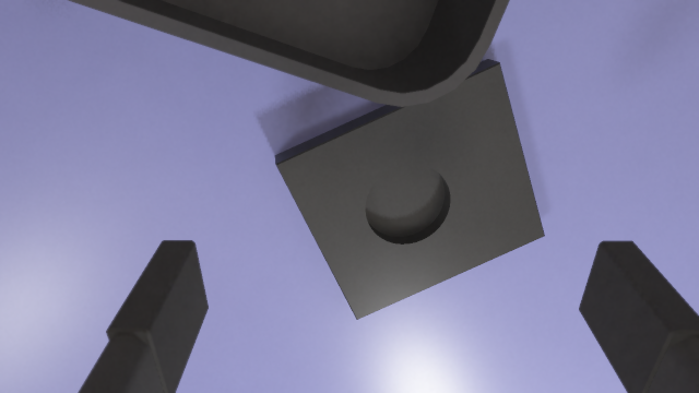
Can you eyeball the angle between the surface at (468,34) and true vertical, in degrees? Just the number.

0

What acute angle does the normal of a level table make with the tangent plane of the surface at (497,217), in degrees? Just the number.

90

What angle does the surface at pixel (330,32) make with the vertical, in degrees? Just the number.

90

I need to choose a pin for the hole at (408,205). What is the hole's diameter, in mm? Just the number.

33

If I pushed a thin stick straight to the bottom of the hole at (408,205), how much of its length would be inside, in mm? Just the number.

6

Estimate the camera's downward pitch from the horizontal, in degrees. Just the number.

65

